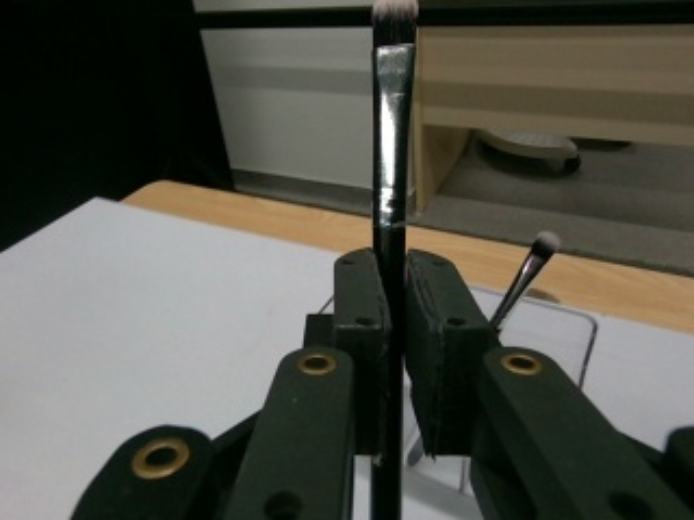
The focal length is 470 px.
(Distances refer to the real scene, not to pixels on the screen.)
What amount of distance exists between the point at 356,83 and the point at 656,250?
103.3 centimetres

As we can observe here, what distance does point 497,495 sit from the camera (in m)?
0.068

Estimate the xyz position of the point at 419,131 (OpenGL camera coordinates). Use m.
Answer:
(0.233, 0.413, -1.505)

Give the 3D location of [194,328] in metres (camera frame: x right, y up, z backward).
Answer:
(-0.128, -0.057, -0.394)

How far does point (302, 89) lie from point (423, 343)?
1.608 meters

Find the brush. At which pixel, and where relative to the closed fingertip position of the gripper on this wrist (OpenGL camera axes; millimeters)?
[389, 163], offset (-1, 27, 22)

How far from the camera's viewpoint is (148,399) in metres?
0.336

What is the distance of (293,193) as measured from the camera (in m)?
1.817

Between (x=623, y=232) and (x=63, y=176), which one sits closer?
(x=63, y=176)

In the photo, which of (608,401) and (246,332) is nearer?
(608,401)

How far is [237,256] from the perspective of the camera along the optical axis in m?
0.472

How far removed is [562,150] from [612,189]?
226 millimetres

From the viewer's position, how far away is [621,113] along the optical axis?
3.994 ft

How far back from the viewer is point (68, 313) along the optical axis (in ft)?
1.401

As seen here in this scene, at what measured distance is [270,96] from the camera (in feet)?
5.396

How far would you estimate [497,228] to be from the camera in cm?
155.1

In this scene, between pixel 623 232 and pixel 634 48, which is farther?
pixel 623 232

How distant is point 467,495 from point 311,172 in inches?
62.56
